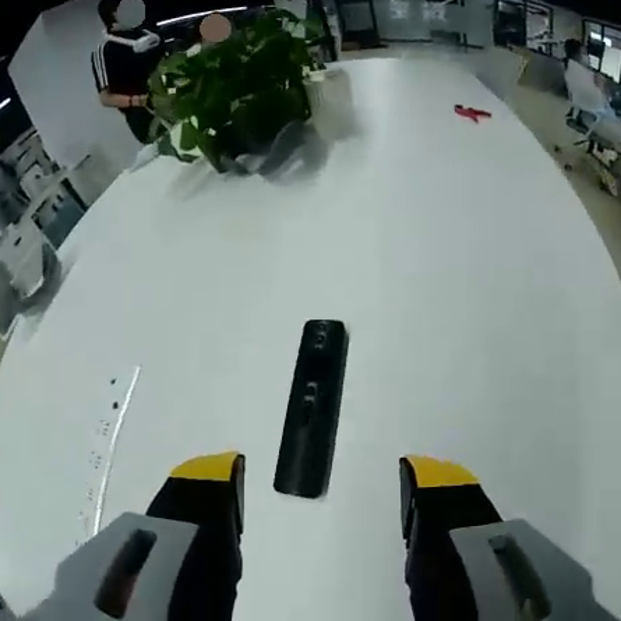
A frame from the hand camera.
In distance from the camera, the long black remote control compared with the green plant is closer.
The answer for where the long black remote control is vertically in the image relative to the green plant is down.
